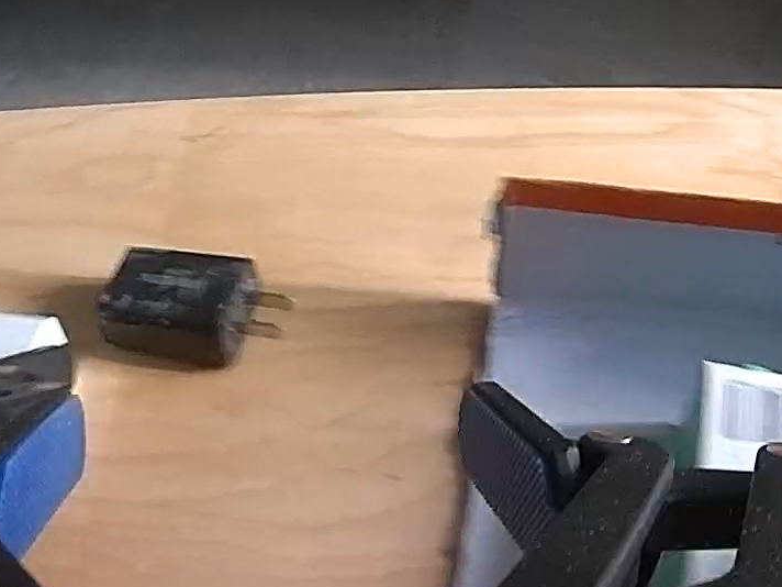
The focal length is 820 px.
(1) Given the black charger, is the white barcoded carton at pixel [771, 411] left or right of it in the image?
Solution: right
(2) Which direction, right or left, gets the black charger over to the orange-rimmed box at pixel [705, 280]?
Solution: right
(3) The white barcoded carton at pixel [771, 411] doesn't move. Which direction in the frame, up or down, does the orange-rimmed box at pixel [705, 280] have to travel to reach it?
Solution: down
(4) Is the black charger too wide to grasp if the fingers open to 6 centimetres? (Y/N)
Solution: N
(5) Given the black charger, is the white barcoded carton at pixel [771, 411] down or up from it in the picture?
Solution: down
